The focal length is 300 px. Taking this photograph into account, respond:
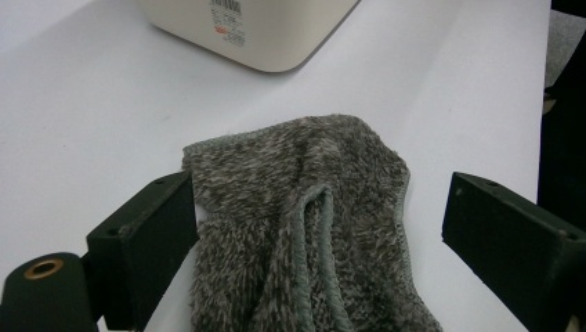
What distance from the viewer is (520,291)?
7.2 centimetres

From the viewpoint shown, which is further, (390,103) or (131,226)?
(390,103)

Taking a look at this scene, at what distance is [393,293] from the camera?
12.7 cm

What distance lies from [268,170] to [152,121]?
114 millimetres

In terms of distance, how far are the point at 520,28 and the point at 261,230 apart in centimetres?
32.8

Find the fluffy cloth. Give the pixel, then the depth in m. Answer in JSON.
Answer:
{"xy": [304, 228], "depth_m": 0.116}

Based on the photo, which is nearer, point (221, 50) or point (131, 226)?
point (131, 226)

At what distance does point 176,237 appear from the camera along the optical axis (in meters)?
0.08

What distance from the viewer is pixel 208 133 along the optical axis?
217mm

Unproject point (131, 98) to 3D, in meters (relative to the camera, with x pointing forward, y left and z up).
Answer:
(0.233, 0.126, 0.053)

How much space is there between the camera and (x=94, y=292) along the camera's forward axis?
0.203ft

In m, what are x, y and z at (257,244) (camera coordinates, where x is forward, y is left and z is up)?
(0.139, 0.017, -0.036)

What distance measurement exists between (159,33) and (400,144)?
23.4cm

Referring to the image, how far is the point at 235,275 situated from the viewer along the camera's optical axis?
126mm

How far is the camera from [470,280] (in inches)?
6.60

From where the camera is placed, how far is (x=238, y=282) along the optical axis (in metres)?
0.12

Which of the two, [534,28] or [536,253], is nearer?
[536,253]

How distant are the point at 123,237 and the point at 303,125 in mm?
118
